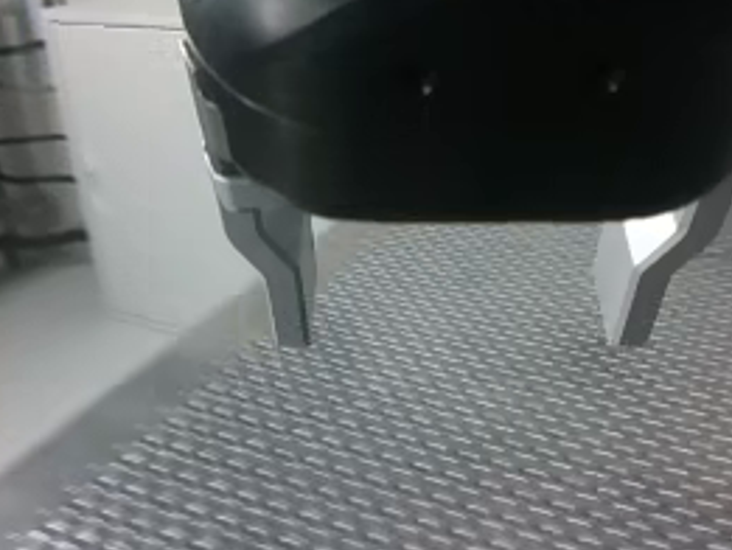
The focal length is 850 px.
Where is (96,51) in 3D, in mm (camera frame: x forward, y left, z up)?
(1698, 524, 434)

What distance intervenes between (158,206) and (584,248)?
4.093 feet

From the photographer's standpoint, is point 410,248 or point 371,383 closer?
point 371,383

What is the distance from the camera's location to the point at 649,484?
46.0cm

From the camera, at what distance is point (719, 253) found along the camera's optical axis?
27.78 inches

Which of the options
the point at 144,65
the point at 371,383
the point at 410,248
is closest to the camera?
the point at 371,383

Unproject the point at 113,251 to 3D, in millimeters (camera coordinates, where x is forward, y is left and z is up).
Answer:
(1925, 562, 53)

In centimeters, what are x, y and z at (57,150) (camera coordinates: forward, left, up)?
(211.6, 75.0, 30.3)

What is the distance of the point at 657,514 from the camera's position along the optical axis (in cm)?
43.8

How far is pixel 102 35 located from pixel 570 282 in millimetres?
1290

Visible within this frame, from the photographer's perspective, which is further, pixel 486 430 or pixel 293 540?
pixel 486 430

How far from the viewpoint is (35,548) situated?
17.35 inches

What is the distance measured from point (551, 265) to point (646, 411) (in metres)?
0.207

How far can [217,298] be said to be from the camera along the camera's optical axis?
6.030 feet

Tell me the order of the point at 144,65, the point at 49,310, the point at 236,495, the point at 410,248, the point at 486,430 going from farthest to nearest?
the point at 49,310 → the point at 144,65 → the point at 410,248 → the point at 486,430 → the point at 236,495

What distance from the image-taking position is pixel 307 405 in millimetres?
542

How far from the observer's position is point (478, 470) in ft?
1.566

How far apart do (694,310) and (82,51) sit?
56.32 inches

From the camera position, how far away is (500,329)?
61.3cm

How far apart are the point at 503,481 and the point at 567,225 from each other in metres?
0.357

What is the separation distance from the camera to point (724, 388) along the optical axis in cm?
53.6

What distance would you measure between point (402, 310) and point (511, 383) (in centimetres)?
12.4

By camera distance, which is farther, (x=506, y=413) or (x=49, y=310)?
(x=49, y=310)
